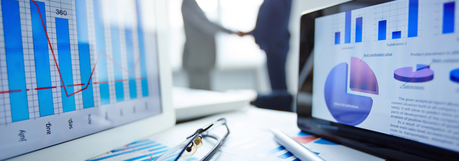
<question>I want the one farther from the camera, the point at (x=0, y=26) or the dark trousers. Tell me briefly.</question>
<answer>Farther: the dark trousers</answer>
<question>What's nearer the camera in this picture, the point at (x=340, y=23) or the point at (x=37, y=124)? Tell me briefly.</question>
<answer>The point at (x=37, y=124), by the look of it.</answer>
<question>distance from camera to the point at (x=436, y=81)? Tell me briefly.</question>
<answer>60.3 cm, roughly.</answer>
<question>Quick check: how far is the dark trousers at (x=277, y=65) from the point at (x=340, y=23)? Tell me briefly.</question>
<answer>Roughly 182.8 cm.</answer>
